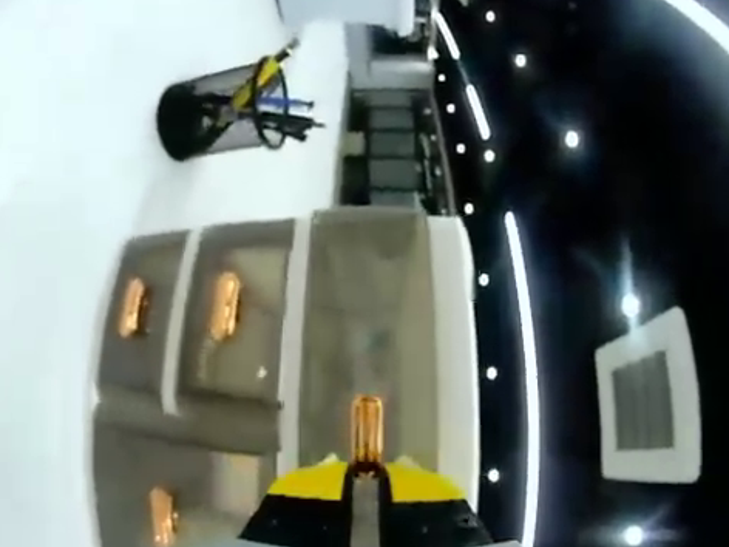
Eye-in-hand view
Where along the depth axis is pixel (326, 252), counting from the camera? Give it in centimetres. Answer in JSON. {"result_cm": 17.1}
I want to know how far pixel (420, 523) is from the camera. Give it in centimetres. Answer in JSON. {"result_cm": 6.1}
Between pixel (326, 252) and pixel (420, 523), what's the distance? Give it in centimetres. Answer in JSON. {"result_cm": 13.5}
